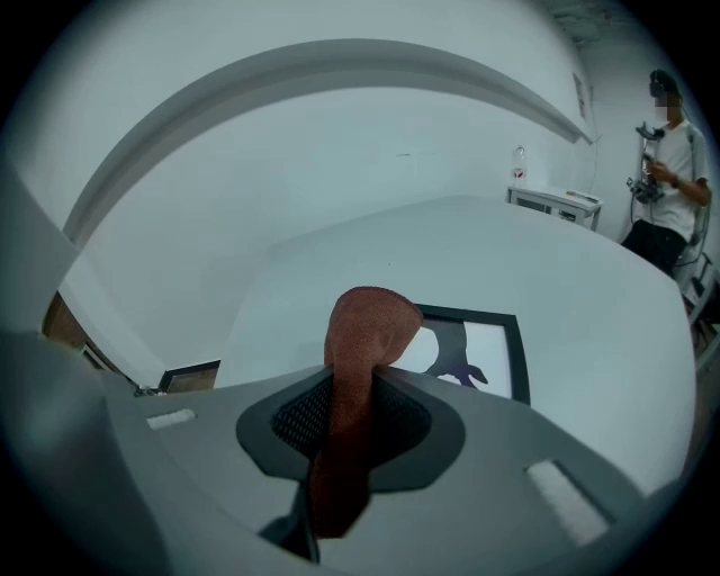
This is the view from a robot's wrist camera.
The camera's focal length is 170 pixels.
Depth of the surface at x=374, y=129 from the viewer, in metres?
0.57 metres.

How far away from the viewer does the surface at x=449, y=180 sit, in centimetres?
Maybe 75 centimetres.

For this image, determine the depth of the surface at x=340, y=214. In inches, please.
Maybe 28 inches.

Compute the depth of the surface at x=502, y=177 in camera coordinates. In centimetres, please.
Around 79 centimetres.

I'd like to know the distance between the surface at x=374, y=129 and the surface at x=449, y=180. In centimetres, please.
About 46 centimetres.

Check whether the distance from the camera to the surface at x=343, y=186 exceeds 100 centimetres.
no

